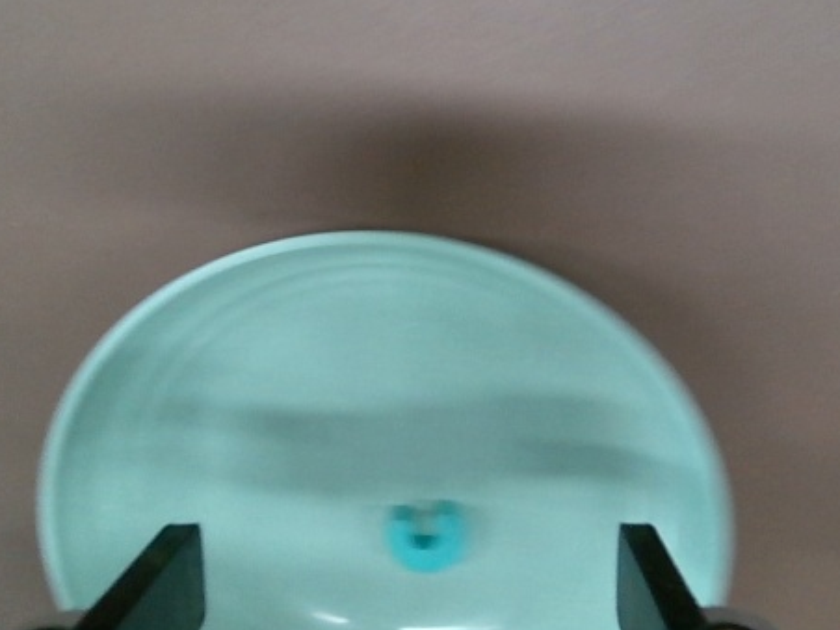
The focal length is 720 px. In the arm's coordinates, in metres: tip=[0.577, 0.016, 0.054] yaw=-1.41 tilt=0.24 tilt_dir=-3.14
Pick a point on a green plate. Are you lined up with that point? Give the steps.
Green plate: at (407, 432)
Going straight down, the gripper lands at: (429, 417)
Gap right in the picture: about -0.007 m
Gap up in the picture: about -0.005 m
Picture right, in the arm's axes = (cos(yaw), sin(yaw)) = (cos(-1.41), sin(-1.41)) = (0.160, -0.987)
Picture up, in the arm's axes = (-sin(yaw), cos(yaw)) = (0.987, 0.160)
Move = gap right * picture right + gap up * picture up = -0.007 * (0.160, -0.987) + (-0.005) * (0.987, 0.160) = (-0.006, 0.006) m
Goal = tip + move = (0.577, 0.016) + (-0.006, 0.006) = (0.571, 0.022) m
Distance to move = sqrt((-0.006)^2 + 0.006^2) = 0.008 m
Lined up (within 0.02 m)? 0.008 < 0.02, so yes
